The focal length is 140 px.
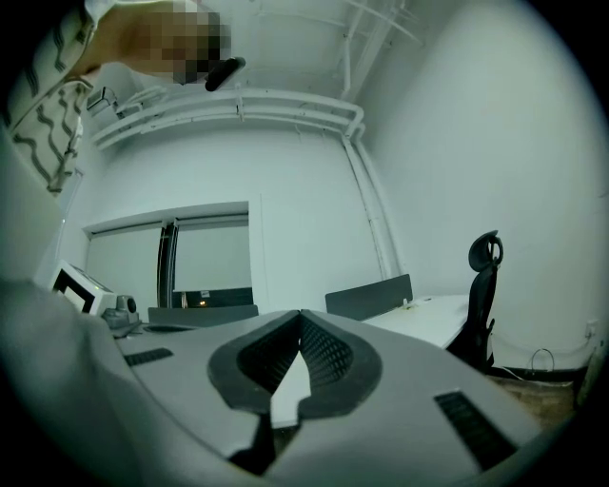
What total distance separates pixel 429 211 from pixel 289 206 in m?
1.222

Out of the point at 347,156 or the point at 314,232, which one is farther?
the point at 347,156

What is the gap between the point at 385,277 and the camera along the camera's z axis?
44.14 inches

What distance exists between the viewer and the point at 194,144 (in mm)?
1169

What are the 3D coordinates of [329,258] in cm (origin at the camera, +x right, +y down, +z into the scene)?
(22.0, 12.6, 112.2)

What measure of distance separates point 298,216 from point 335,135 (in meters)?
1.370

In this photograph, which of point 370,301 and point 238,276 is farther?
point 238,276

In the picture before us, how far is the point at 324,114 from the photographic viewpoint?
1.290m

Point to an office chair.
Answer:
[483,294]

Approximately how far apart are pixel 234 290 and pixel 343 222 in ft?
3.595

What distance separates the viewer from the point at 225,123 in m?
1.321

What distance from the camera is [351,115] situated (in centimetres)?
138.9

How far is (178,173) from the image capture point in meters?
1.043

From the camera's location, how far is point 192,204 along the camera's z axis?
0.998m

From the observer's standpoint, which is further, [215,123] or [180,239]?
[215,123]

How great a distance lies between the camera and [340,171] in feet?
4.696

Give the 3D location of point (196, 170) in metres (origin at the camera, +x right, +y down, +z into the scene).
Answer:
(-0.989, -0.674, 1.091)

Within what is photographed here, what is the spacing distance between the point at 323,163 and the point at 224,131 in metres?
1.204
